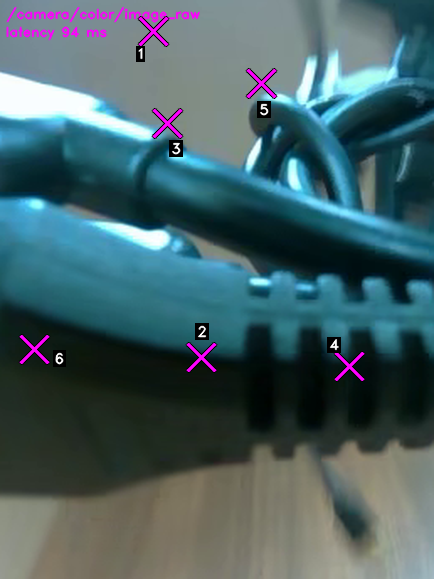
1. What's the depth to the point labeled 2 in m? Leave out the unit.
0.051
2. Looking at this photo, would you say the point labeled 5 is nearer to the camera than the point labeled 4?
No
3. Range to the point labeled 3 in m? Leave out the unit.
0.775
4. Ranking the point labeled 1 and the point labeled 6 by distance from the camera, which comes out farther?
point labeled 1
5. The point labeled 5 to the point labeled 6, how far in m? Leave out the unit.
0.759
